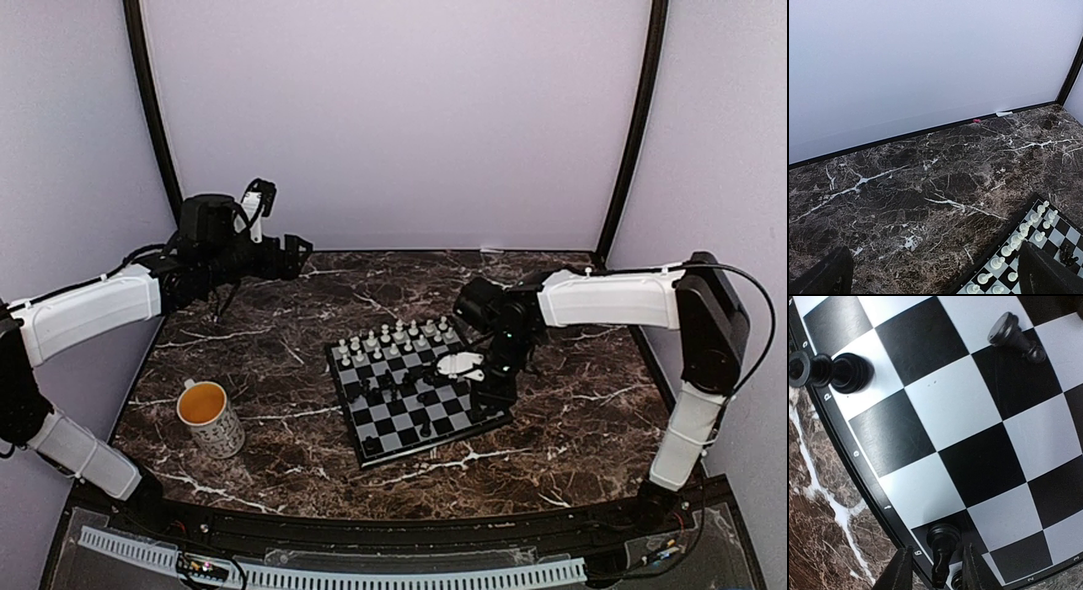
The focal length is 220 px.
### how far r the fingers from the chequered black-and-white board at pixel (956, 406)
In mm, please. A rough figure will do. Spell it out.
sixty-nine millimetres

